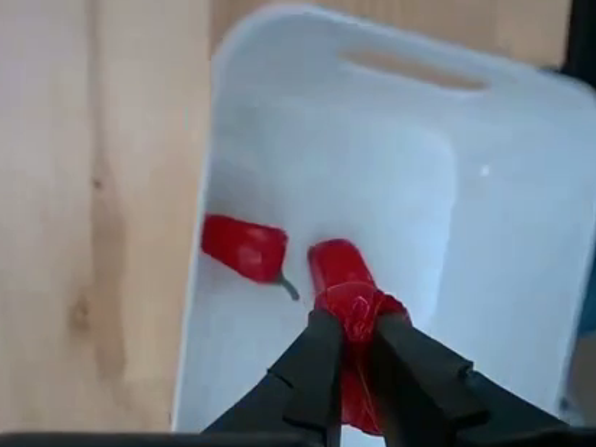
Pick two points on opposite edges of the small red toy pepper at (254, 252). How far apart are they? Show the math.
Real span ≈ 2.4 cm
Edges: (244, 275), (266, 226)
Apparent span = √((266 - 244)² + (275 - 226)²) = 54 px
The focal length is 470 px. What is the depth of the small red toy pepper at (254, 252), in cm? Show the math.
Distance = focal length · real span / apparent span = 470 · 2.4 / 54 = 20.9 cm
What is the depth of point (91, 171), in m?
0.20
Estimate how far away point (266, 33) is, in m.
0.21
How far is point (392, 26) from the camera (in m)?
0.23
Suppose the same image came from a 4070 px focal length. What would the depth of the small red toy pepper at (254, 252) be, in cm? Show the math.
Distance = focal length · real span / apparent span = 4070 · 2.4 / 54 = 180.9 cm
